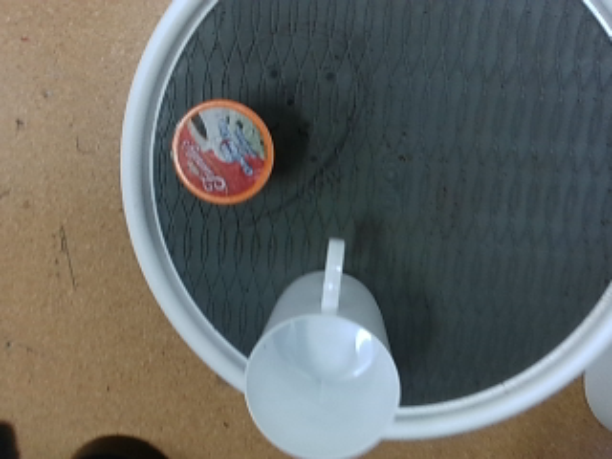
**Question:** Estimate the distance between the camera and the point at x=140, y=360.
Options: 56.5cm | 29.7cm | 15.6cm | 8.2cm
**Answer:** 56.5cm

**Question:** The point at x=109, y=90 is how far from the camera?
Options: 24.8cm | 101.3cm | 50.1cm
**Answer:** 50.1cm

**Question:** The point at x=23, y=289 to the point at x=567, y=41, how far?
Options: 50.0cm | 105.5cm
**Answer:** 50.0cm

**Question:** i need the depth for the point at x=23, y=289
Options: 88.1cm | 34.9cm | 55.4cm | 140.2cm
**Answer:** 55.4cm

